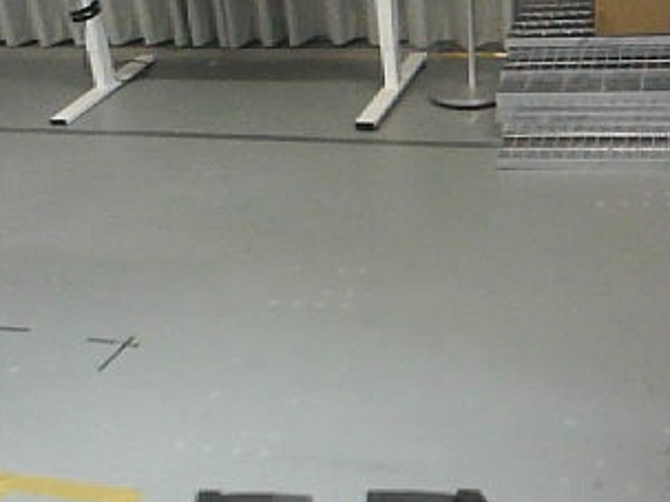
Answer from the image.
Q: Tell me: the spot at pixel x=414, y=357 or the spot at pixel x=522, y=197, which is nearer the camera?
A: The spot at pixel x=414, y=357
Q: Tell me: the spot at pixel x=463, y=297 or the spot at pixel x=202, y=144, which is nearer the camera?
A: The spot at pixel x=463, y=297
Q: Tell me: the spot at pixel x=407, y=1 or the spot at pixel x=266, y=299, which is nearer the camera?
A: The spot at pixel x=266, y=299
